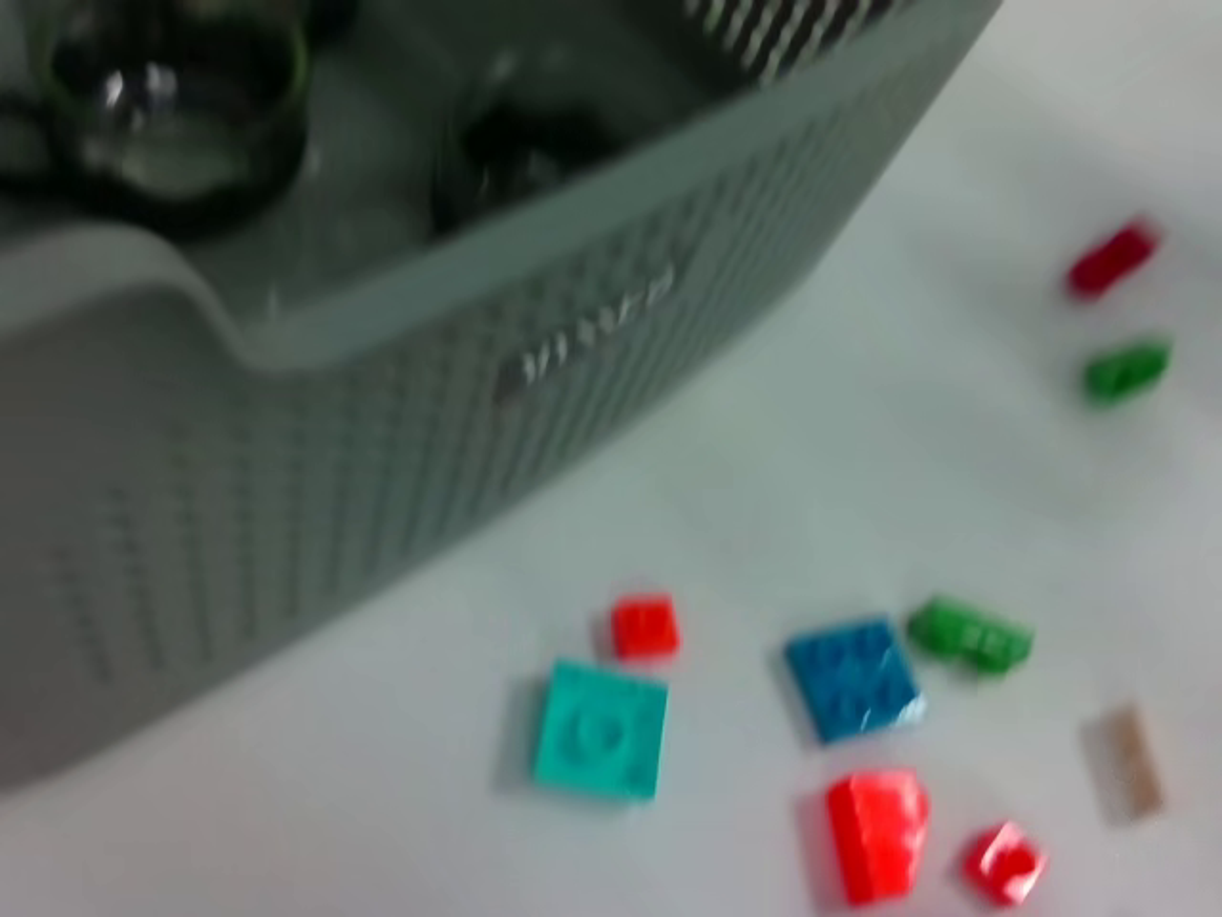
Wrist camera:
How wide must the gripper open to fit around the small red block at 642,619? About 1.8 cm.
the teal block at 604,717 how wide About 3.3 cm.
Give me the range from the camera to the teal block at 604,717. About 31.1 cm.
